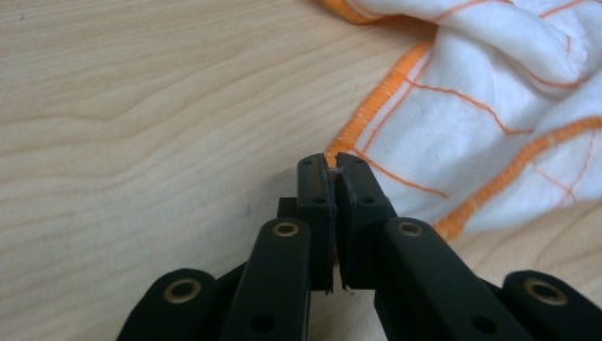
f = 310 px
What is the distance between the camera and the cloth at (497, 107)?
I'd say 124 mm.
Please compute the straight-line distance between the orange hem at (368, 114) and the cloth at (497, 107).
I'd say 52 mm.
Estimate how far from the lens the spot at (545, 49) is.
127 mm.
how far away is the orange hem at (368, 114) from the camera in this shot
Close to 131 mm.
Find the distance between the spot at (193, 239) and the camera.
It's 105 mm away.
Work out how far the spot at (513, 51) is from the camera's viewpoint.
I'd say 130 mm.
